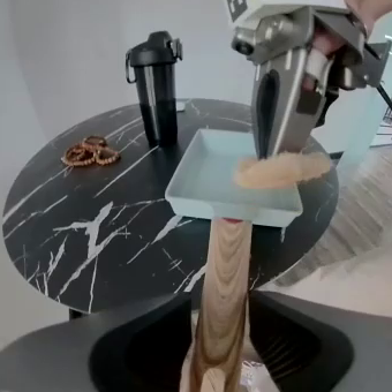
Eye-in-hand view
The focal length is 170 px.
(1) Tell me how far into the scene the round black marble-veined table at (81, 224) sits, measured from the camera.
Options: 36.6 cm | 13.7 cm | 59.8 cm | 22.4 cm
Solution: 22.4 cm
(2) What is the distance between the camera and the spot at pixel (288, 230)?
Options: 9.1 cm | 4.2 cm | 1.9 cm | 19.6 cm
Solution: 19.6 cm
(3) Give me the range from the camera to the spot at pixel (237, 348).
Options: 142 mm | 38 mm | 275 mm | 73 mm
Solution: 73 mm
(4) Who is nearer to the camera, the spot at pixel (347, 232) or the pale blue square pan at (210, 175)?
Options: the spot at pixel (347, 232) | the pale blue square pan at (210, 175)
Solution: the pale blue square pan at (210, 175)
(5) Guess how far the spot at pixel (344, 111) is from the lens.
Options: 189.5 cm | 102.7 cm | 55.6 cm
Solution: 102.7 cm
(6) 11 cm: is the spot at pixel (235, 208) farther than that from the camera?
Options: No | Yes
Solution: Yes
